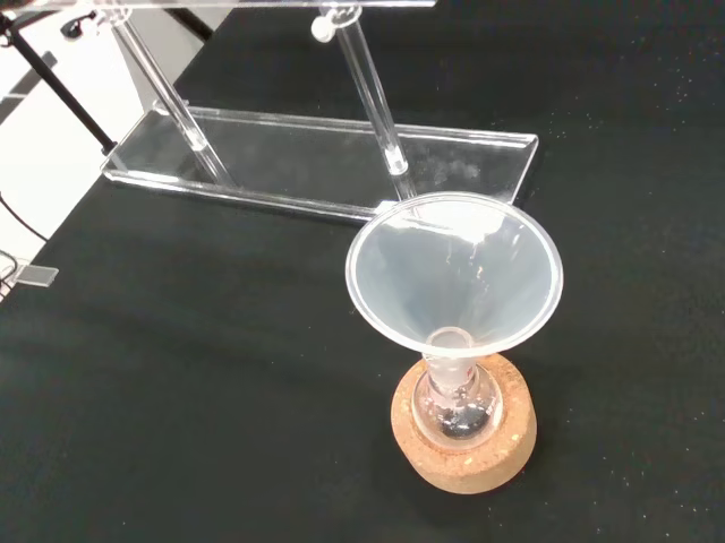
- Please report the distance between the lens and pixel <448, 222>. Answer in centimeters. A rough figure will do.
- 33cm.
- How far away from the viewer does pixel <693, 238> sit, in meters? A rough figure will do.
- 0.44m.
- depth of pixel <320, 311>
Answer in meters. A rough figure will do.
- 0.50m.
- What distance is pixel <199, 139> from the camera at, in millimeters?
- 644mm.
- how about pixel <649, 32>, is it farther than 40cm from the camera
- Yes.
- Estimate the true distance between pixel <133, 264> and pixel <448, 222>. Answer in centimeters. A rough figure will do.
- 36cm.
